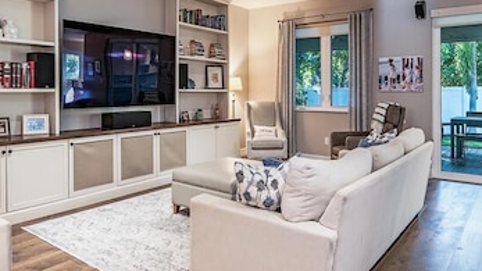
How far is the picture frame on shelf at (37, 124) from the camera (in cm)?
381.6
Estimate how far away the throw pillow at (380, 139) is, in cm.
327.3
